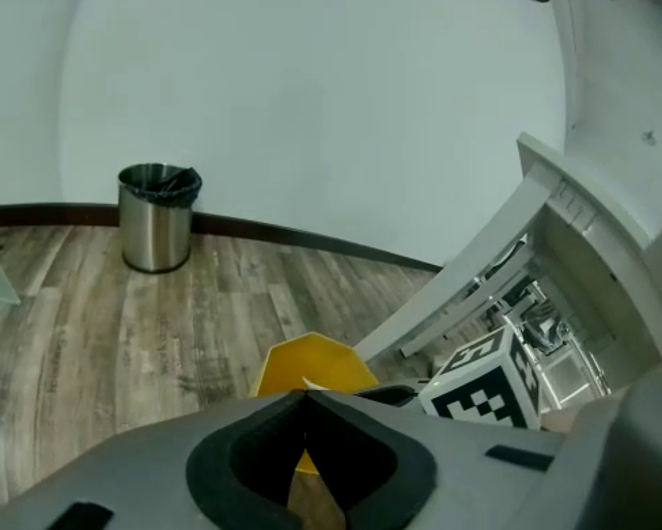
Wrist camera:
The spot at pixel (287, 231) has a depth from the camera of 1.03 m.
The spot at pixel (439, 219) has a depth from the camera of 1.60 m.
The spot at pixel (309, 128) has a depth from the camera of 0.74 m.
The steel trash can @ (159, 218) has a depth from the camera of 0.45 m.
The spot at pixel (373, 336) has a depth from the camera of 0.47 m.
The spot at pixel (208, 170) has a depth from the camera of 0.66 m.
